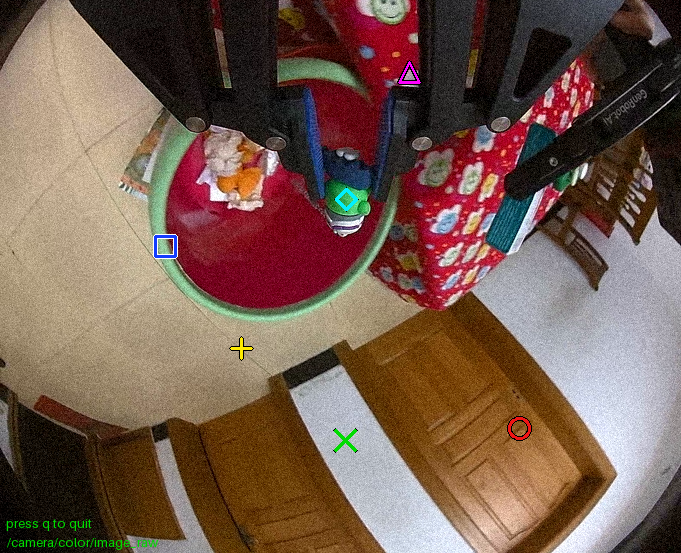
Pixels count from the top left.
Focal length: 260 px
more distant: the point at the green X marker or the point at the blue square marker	the point at the green X marker
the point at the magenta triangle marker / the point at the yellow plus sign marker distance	128 cm
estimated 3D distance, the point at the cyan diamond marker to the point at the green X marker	142 cm
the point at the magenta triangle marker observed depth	14 cm
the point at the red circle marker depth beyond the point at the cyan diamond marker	103 cm
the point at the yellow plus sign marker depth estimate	115 cm
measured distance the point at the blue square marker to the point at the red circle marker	191 cm
